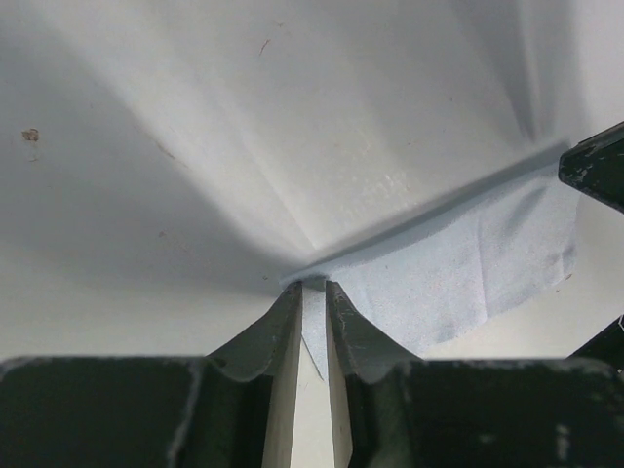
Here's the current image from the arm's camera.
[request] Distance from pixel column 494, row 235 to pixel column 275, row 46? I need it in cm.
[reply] 12.2 centimeters
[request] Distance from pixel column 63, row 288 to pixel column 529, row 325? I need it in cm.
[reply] 21.3 centimeters
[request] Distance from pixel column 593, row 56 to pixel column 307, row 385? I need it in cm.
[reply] 18.2 centimeters
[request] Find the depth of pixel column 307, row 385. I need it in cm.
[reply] 17.2 centimeters
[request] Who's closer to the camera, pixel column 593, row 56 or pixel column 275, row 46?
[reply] pixel column 275, row 46
